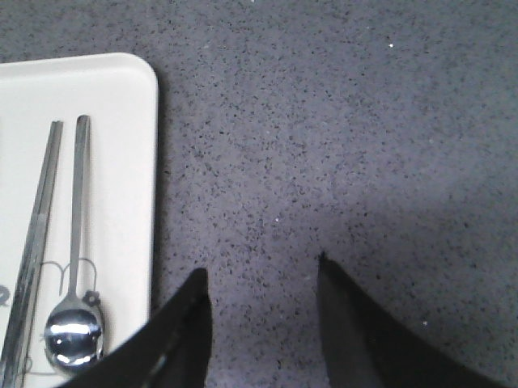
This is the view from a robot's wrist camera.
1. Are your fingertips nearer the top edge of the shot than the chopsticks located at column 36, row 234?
No.
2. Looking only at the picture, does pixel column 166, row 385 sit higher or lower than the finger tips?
Pixel column 166, row 385 is lower in the picture.
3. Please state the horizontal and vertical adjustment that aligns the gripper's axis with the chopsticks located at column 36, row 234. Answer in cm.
It's 15.4 centimetres left and 5.8 centimetres down.
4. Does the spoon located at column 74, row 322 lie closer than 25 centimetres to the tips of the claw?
Yes
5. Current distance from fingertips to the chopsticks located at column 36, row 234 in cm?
My estimate: 22.0 centimetres.
